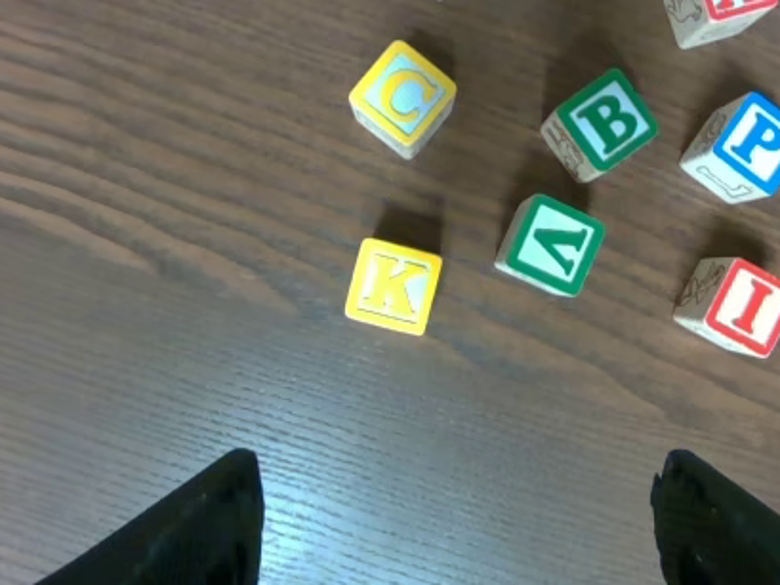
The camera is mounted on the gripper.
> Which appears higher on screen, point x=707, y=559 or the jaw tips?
The jaw tips
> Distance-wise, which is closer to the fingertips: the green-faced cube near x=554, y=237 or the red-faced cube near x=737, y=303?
The green-faced cube
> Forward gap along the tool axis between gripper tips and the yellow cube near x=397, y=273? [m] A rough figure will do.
Roughly 0.13 m
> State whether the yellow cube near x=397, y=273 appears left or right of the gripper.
Left
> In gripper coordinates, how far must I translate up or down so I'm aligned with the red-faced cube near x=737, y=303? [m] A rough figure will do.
Down: 0.04 m
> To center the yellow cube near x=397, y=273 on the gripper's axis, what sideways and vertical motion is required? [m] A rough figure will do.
Left: 0.02 m and down: 0.03 m
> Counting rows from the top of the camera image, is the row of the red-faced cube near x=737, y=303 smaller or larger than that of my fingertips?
Smaller
